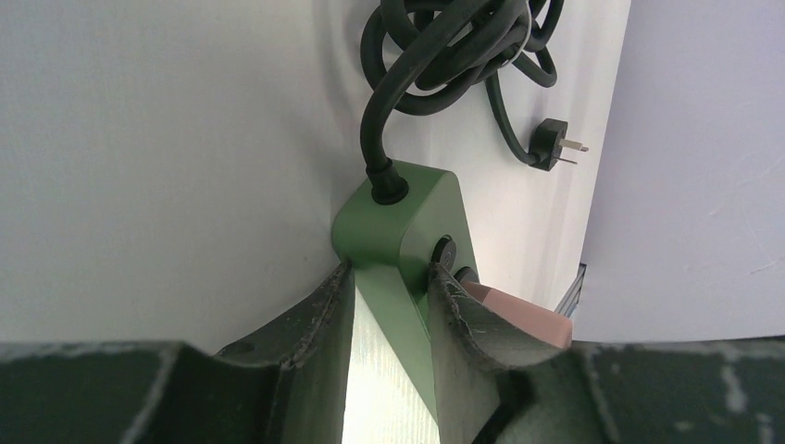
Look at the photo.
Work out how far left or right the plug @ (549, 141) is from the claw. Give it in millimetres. right by 118 millimetres
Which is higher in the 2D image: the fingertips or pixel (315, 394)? the fingertips
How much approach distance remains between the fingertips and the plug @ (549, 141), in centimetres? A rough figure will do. 16 centimetres
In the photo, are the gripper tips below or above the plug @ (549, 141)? below
